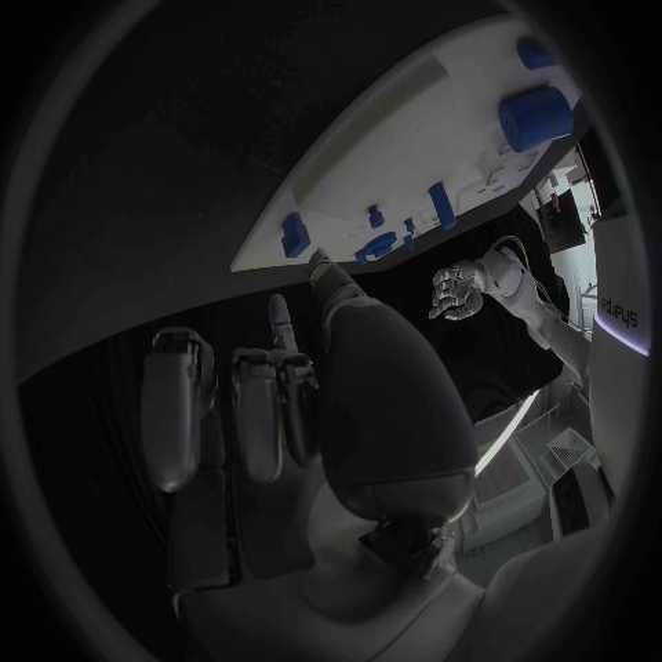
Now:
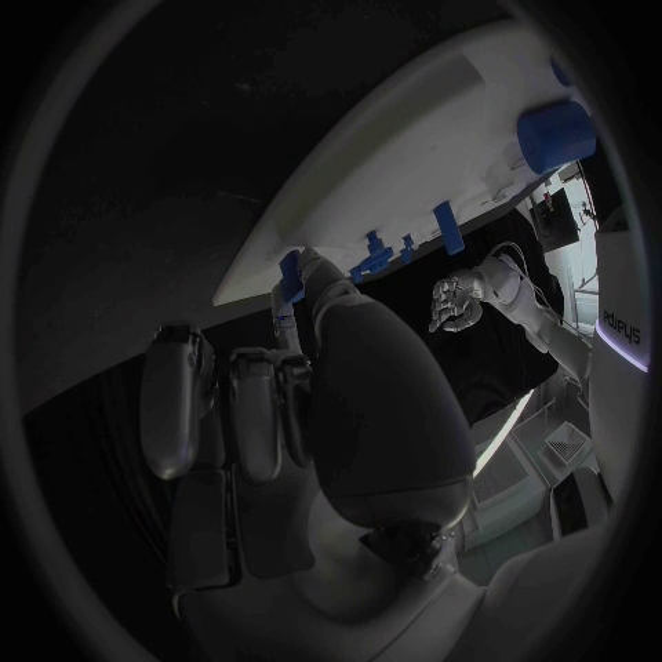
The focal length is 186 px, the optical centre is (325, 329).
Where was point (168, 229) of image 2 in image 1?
[204, 188]
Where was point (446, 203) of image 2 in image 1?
[439, 184]
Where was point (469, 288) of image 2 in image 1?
[470, 279]
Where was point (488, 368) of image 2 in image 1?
[492, 367]
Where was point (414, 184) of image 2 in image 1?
[406, 163]
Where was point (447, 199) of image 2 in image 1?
[440, 180]
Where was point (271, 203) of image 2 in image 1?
[287, 175]
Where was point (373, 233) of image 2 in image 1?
[373, 207]
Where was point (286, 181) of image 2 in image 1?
[300, 157]
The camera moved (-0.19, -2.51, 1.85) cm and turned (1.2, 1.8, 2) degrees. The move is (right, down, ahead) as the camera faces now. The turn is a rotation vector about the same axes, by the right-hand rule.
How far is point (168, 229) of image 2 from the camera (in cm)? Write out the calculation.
Match in image 1: (204, 188)
Lens distortion: too large to triangulate
Estimated depth: about 6.8 cm
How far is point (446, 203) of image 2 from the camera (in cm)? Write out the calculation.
Match in image 1: (439, 184)
Lens distortion: too large to triangulate
Estimated depth: about 13.1 cm
